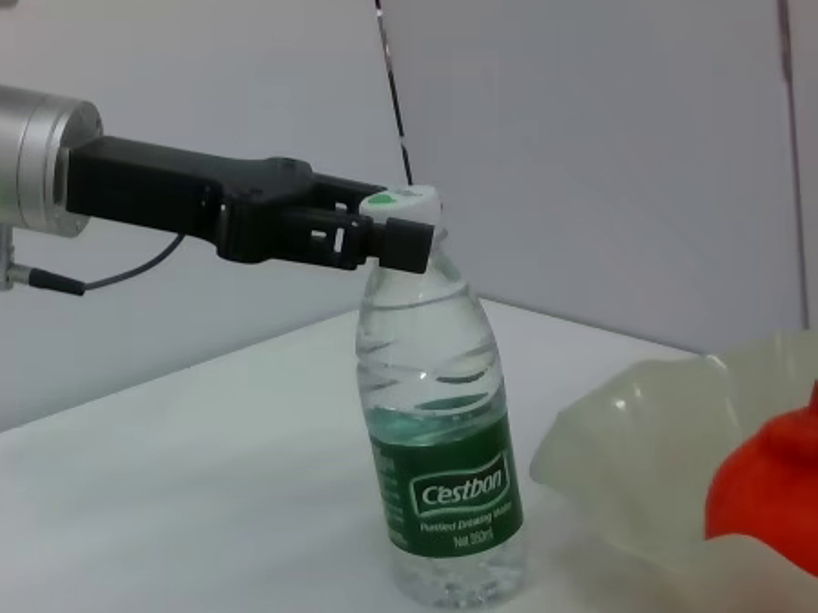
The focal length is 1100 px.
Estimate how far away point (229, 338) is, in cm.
93.0
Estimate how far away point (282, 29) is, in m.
0.87
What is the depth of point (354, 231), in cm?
42.3
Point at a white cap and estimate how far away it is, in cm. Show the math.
Pixel: (407, 202)
Edge pixels: (364, 201), (441, 206)
Apparent size = √((441 - 364)² + (206 - 201)²) = 77 px
Actual size ≈ 3.0 cm
Depth = focal length × actual size / apparent size = 1100 × 3.0 / 77 = 42.9 cm
